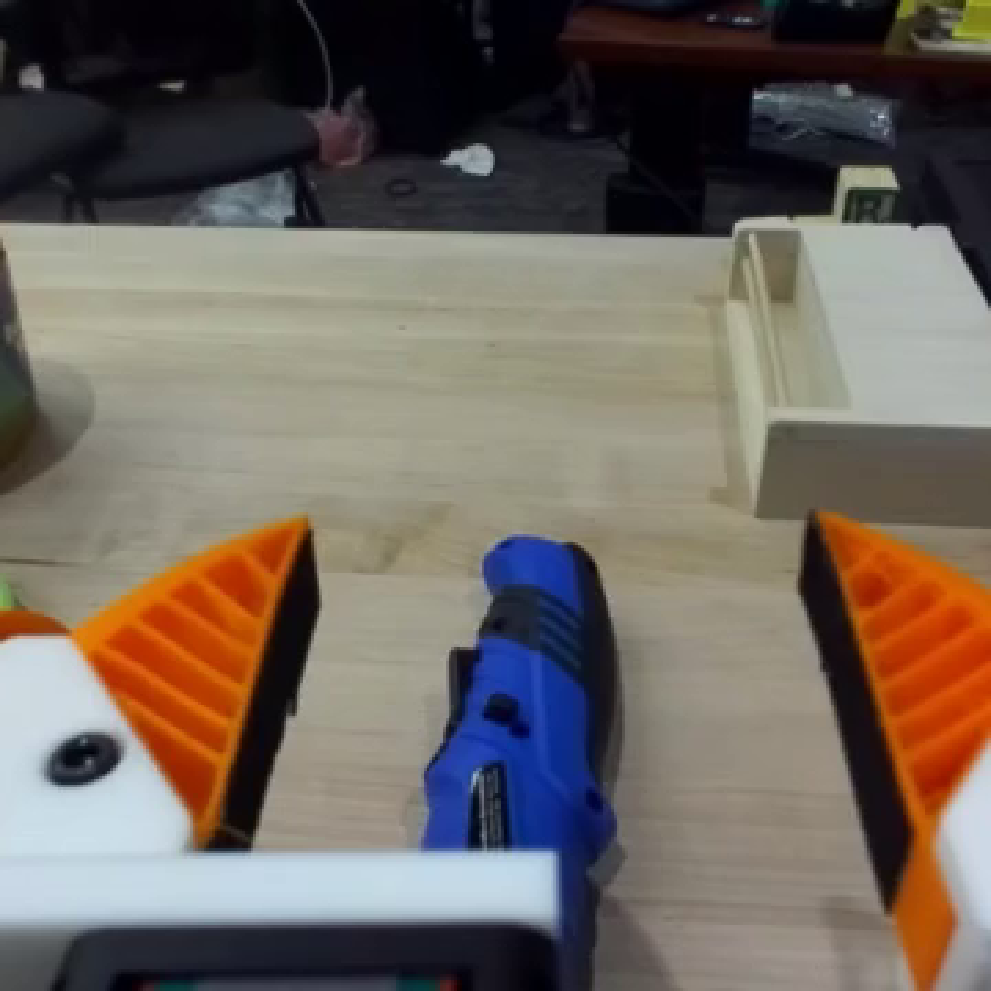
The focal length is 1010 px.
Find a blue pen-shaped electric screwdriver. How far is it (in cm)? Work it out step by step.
Location: (513, 788)
Edge pixels: (433, 761), (599, 764)
Size in pixels = √((599 − 433)² + (764 − 761)²) = 166 px
Real size ≈ 4.9 cm
Distance from the camera = focal length × real size / size in pixels = 1010 × 4.9 / 166 = 29.8 cm
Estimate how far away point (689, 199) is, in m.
1.541
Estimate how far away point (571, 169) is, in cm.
299.8
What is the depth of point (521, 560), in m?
0.361
